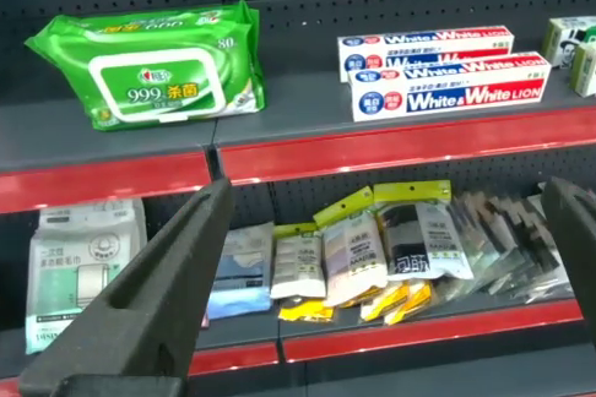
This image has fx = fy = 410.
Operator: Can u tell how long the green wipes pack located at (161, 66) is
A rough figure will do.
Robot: 7 inches
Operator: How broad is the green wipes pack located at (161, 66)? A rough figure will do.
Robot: 4 inches
